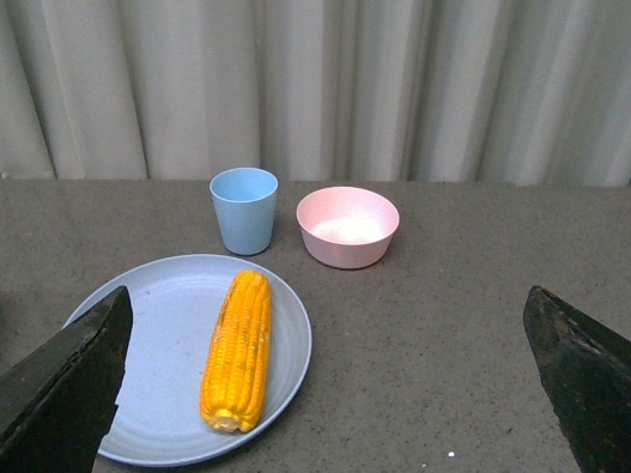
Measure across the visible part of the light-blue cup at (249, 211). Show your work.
Real span ≈ 6.6 cm
Edges: (216, 211), (274, 211)
Span in pixels = 274 − 216 = 58 px
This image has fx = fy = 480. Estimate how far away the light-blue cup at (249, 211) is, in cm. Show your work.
Distance = focal length × real span / span in pixels = 480 × 6.6 / 58 = 54.6 cm
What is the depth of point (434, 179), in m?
0.736
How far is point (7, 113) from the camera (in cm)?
66.0
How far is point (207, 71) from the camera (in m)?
0.627
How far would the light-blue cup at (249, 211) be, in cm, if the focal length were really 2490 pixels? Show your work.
Distance = focal length × real span / span in pixels = 2490 × 6.6 / 58 = 283.3 cm
